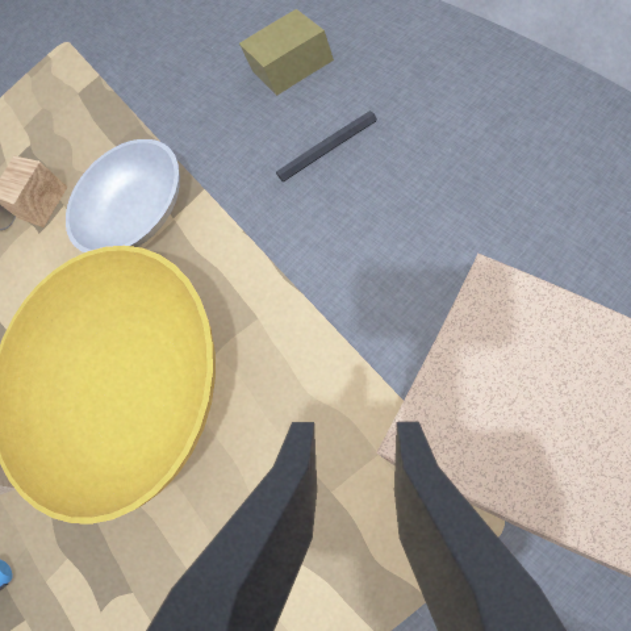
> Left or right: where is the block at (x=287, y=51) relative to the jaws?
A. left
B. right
A
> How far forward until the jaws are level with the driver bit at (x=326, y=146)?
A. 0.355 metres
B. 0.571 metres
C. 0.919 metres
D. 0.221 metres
D
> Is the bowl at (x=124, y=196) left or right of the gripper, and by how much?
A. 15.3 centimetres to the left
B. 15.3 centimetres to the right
A
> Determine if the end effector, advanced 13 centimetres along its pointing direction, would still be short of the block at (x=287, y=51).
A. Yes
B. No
A
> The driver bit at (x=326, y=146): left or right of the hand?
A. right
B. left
B
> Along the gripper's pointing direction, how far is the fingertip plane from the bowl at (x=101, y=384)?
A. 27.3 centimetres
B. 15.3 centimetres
B
